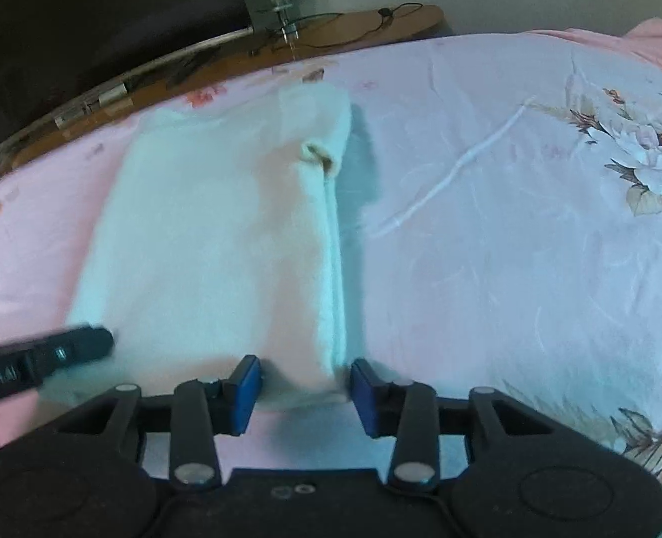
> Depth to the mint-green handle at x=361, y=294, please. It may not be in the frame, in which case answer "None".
None
> Can the camera see the bedsheet right now? Write 1 for yes and 0 for no.
1
> So how far away from us is the surface at x=158, y=454 in this picture?
13.4 cm.
